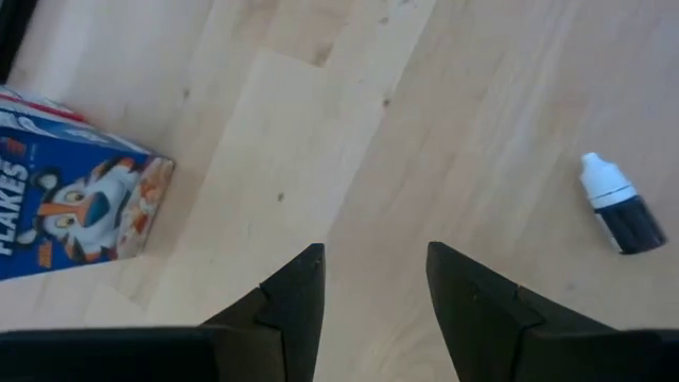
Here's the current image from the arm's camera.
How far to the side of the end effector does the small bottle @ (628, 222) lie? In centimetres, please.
11.7 cm right
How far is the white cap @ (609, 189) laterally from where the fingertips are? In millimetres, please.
111 mm right
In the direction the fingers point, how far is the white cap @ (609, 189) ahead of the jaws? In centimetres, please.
5.0 cm
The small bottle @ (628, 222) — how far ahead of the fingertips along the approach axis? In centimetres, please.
4.2 cm
